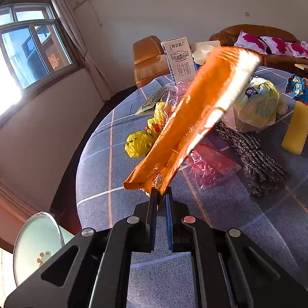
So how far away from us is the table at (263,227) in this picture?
approximately 8.3 centimetres
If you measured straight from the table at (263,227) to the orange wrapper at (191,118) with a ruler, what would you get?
approximately 10.6 centimetres
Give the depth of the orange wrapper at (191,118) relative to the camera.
approximately 9.2 centimetres
